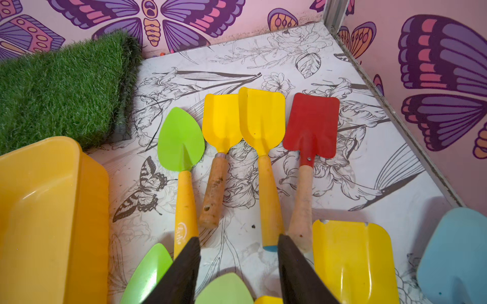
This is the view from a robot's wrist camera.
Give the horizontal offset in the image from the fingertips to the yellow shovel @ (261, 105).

0.031 m to the right, more or less.

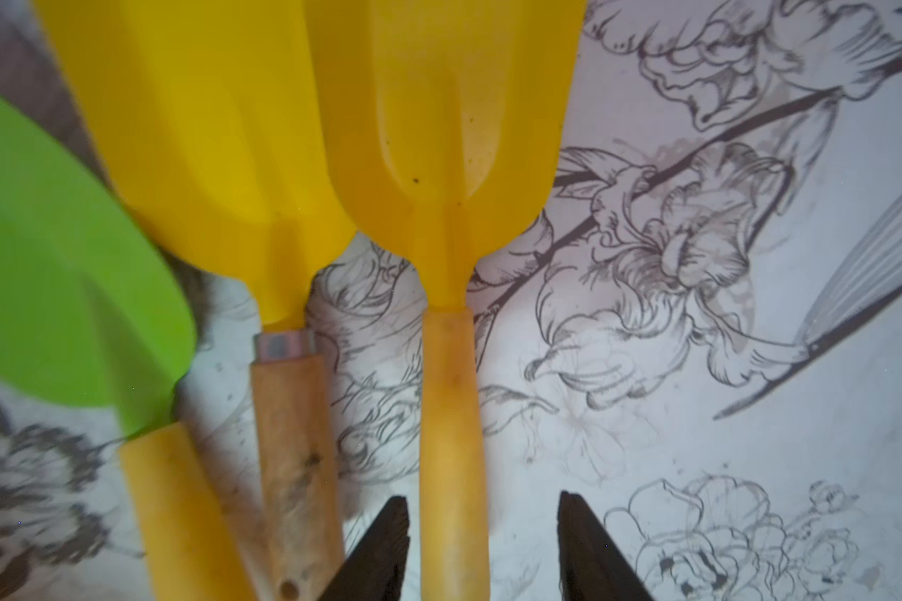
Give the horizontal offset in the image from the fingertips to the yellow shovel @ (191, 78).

0.083 m to the left, more or less.

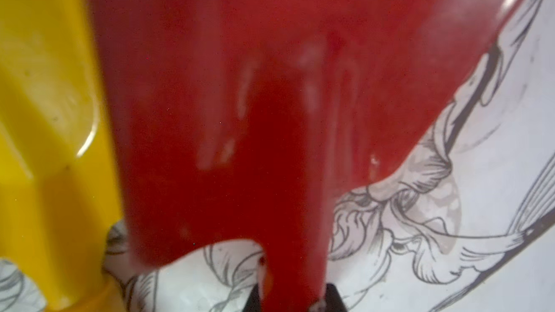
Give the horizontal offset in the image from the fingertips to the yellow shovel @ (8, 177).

0.070 m to the left, more or less.

